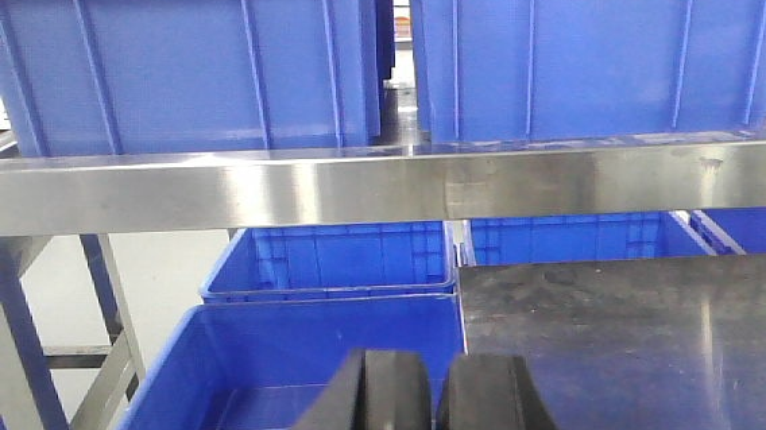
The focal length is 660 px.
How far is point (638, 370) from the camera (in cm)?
45.0
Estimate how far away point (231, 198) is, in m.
0.575
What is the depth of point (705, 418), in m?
0.402
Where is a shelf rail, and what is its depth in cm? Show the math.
Location: (405, 189)
Opposite edges: (430, 156), (432, 220)
Size in the image = sqrt((432 - 430)^2 + (220 - 156)^2) = 64 px
Real size: about 5.8 cm
Depth = focal length * real size / size in the image = 660 * 5.8 / 64 = 59.8 cm
